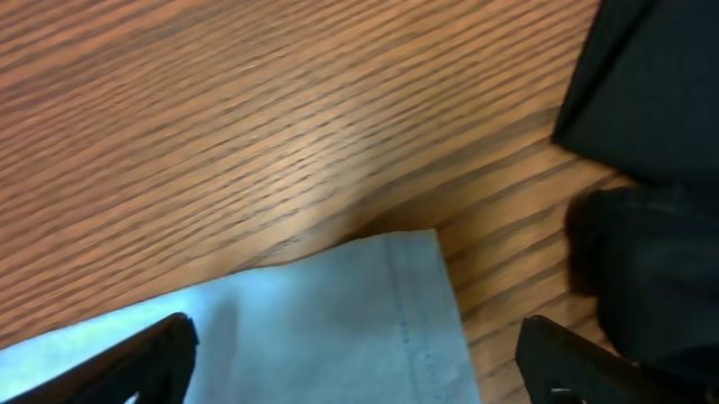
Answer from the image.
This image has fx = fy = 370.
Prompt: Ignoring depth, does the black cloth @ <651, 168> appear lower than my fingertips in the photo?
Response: No.

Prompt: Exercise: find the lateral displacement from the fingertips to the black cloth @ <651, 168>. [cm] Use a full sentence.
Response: The side offset from the fingertips to the black cloth @ <651, 168> works out to 9.2 centimeters to the right.

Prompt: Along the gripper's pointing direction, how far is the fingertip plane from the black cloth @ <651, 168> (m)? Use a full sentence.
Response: Only counting the approach direction, the black cloth @ <651, 168> is forward of the fingertip plane by 0.036 meters.

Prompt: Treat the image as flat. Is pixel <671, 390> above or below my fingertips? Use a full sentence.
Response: In the image, pixel <671, 390> is below the fingertips.

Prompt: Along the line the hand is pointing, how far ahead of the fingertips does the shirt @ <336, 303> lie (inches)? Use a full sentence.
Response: The forward offset of the shirt @ <336, 303> from the gripper's fingertips along the gripper's axis is 1.1 inches.

